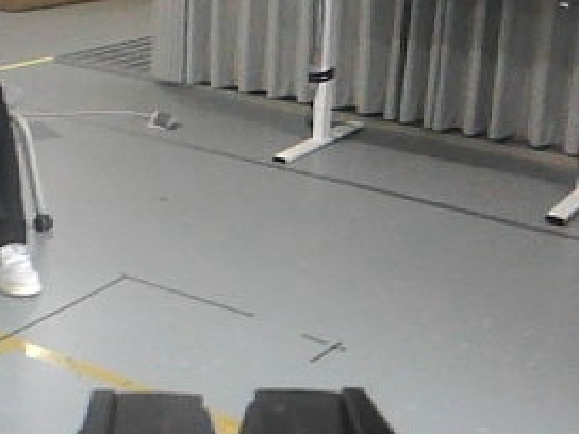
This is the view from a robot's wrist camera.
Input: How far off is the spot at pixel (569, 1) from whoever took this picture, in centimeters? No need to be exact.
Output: 388 centimeters
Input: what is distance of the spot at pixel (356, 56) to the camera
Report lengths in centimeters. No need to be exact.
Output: 444 centimeters
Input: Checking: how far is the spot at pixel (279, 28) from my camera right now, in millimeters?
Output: 4616 millimeters
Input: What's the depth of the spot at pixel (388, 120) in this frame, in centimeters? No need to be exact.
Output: 442 centimeters
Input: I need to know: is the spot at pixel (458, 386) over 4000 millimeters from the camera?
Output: No
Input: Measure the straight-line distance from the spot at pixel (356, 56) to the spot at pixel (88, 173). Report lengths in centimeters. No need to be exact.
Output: 137 centimeters
